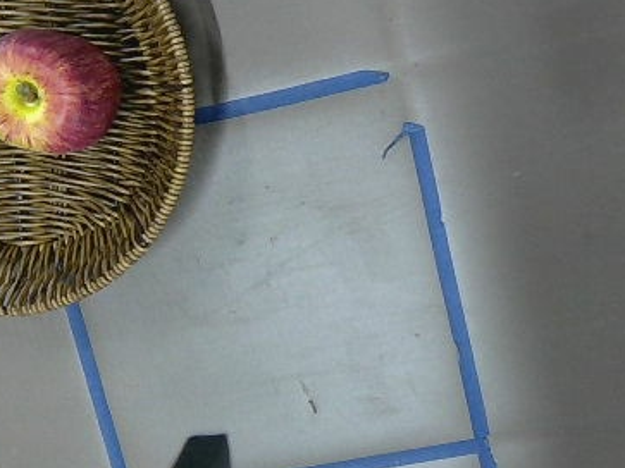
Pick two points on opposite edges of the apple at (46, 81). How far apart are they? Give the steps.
Real size ≈ 6.3 cm
Opposite edges: (31, 148), (59, 32)
Size in the image = √((59 - 31)² + (148 - 32)²) = 119 px
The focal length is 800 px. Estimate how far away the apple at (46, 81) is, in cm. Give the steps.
Distance = focal length · real size / size in the image = 800 · 6.3 / 119 = 42.4 cm
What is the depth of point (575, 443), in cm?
50.1
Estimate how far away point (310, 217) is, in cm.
49.0
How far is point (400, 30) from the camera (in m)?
0.464
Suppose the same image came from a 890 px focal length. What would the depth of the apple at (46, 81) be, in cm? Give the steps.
Distance = focal length · real size / size in the image = 890 · 6.3 / 119 = 47.1 cm
